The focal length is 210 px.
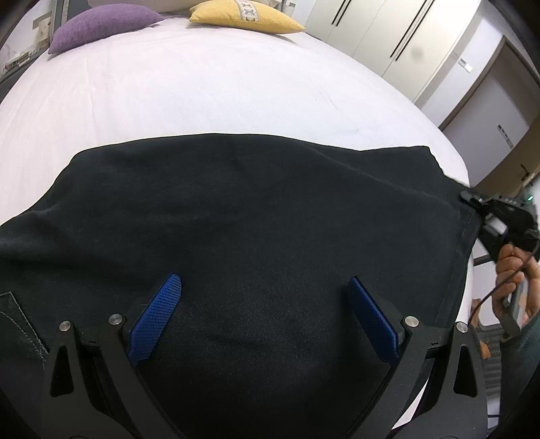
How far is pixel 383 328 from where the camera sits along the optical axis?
0.072m

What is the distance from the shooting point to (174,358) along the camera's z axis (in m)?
0.086

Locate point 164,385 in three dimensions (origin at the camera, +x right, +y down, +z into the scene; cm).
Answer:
(-5.5, 8.8, 7.6)

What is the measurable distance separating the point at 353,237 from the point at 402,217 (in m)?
0.070

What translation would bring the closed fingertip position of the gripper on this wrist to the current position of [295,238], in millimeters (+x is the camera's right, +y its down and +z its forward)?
(20, -24, 7)

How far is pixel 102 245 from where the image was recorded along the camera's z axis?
0.335 feet

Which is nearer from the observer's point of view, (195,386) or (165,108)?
(195,386)

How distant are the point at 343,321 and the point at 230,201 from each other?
0.110 m

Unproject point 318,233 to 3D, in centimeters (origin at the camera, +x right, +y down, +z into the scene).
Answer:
(3.7, 0.8, 14.3)

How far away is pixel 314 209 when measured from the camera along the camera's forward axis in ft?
0.498

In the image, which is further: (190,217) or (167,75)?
(167,75)

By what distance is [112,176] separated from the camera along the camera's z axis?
0.412ft

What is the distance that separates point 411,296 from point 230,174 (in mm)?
175

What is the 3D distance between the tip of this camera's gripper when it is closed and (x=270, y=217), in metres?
0.040

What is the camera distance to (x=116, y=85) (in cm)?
21.5

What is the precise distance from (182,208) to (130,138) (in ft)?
0.411

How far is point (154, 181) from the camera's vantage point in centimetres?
13.3

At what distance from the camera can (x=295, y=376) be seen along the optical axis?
3.62 inches

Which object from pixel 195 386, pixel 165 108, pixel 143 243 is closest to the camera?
pixel 195 386

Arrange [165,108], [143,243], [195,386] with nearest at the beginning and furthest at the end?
1. [195,386]
2. [143,243]
3. [165,108]

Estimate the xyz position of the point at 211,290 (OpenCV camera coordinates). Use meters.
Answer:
(-0.031, 0.039, 0.111)

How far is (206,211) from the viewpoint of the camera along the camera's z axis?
134mm

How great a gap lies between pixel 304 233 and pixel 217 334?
0.086 meters

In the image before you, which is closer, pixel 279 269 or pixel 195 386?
pixel 195 386

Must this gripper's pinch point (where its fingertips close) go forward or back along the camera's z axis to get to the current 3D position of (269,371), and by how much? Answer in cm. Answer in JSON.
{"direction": "back", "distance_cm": 3.9}

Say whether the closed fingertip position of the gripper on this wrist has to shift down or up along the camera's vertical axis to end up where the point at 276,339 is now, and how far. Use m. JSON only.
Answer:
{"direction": "down", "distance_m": 0.030}

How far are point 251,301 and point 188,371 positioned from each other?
56 millimetres
